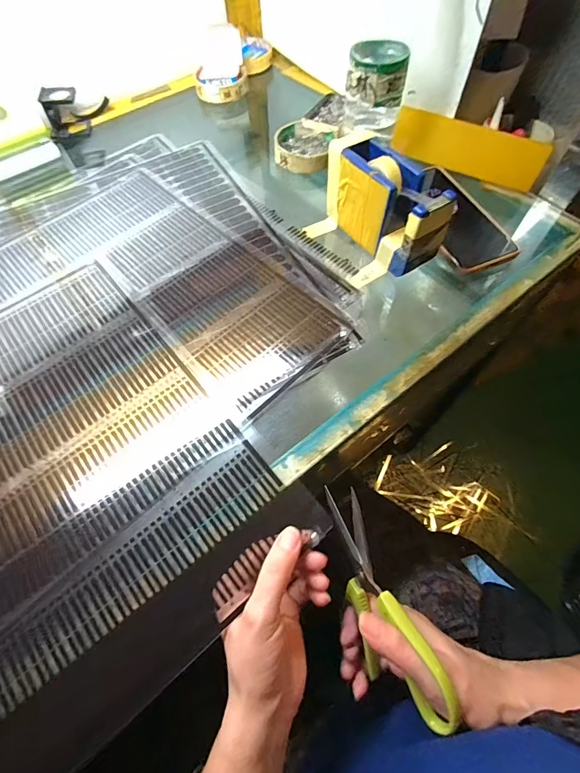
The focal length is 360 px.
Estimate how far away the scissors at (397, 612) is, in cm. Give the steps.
Edge pixels: (324, 487), (451, 735)
Real size across the line of sight ≈ 20.5 cm
Apparent size = √((451 - 324)² + (735 - 487)²) = 279 px
Depth = focal length × real size / apparent size = 360 × 20.5 / 279 = 26.5 cm
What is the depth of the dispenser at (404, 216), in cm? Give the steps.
Edge pixels: (339, 164), (451, 222)
Real size across the line of sight ≈ 12.7 cm
Apparent size = √((451 - 339)² + (222 - 164)²) = 126 px
Depth = focal length × real size / apparent size = 360 × 12.7 / 126 = 36.3 cm
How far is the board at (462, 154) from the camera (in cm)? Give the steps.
Edge pixels: (394, 128), (544, 169)
Real size across the line of sight ≈ 19.1 cm
Apparent size = √((544 - 394)² + (169 - 128)²) = 156 px
Depth = focal length × real size / apparent size = 360 × 19.1 / 156 = 44.1 cm
